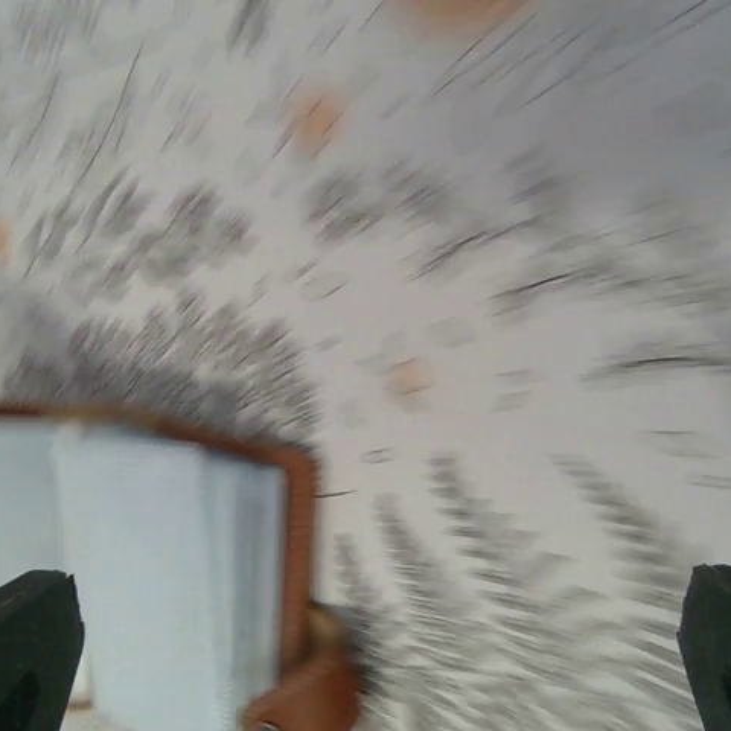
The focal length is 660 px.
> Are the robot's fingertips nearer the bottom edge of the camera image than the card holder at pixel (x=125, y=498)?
yes
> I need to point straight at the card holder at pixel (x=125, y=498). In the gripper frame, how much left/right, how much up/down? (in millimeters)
75 left, then 42 down
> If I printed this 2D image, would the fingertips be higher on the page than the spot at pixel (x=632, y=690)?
yes
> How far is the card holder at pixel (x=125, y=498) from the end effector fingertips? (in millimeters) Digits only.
118
